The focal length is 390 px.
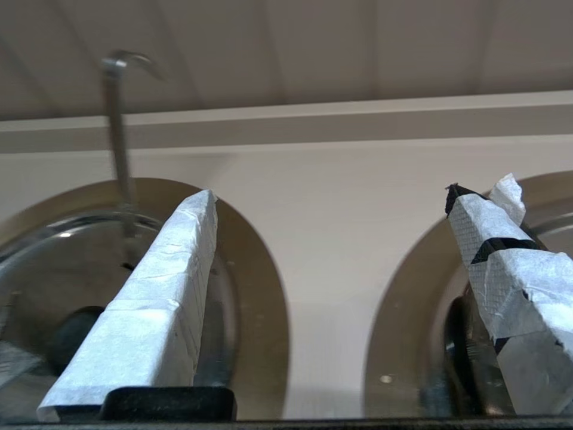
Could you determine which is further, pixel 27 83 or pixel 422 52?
pixel 27 83

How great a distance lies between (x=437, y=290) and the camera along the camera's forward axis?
0.701ft

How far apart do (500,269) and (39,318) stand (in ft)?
0.84

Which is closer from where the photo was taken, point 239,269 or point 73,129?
point 239,269

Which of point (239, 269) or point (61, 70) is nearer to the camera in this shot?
point (239, 269)

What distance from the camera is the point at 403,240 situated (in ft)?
0.81

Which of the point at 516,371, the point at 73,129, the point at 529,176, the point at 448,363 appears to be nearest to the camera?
the point at 516,371

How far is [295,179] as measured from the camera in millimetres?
292

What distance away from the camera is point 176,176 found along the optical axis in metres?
0.32

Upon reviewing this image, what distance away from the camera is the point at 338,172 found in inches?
11.40

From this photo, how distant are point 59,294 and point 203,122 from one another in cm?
16.2

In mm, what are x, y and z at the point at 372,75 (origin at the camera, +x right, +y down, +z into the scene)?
(64, -103, 282)

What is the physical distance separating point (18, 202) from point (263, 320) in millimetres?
235

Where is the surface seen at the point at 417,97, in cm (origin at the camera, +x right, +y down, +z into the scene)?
(10.1, -9.0, 29.1)

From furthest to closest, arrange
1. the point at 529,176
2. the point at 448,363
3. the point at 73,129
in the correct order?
1. the point at 73,129
2. the point at 529,176
3. the point at 448,363

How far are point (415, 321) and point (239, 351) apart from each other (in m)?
0.10

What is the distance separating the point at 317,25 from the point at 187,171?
0.15 metres

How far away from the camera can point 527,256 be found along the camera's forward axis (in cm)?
8.7

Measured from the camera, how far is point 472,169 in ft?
0.88

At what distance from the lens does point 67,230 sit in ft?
0.91

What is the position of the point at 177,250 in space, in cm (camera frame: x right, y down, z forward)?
(-2.7, 0.9, 9.7)

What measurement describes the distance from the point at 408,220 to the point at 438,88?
106 mm

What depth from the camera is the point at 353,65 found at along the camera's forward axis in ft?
0.91
